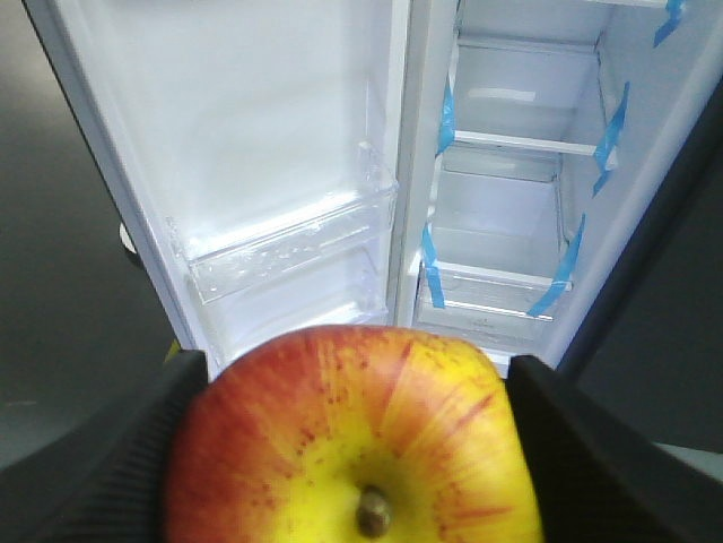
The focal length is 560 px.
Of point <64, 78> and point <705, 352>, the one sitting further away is point <705, 352>.
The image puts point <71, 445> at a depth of 8.1cm.
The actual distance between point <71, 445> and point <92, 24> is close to 46.4cm.
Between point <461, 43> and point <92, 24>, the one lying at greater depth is point <461, 43>.
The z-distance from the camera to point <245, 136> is 63.1cm.
